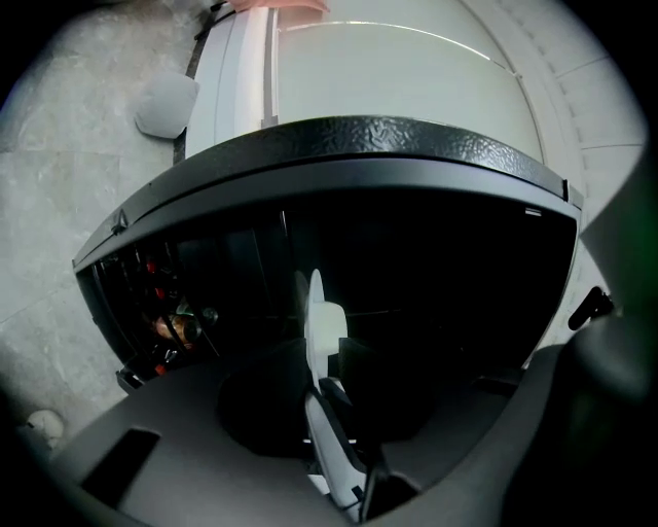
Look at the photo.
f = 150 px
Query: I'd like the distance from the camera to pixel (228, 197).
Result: About 6 cm from the camera.
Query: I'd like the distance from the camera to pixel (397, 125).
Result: About 5 cm from the camera.
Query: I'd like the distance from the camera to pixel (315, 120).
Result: About 5 cm from the camera.
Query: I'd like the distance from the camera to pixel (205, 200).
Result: About 6 cm from the camera.
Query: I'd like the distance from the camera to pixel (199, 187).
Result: About 6 cm from the camera.
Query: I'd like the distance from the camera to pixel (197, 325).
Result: About 28 cm from the camera.
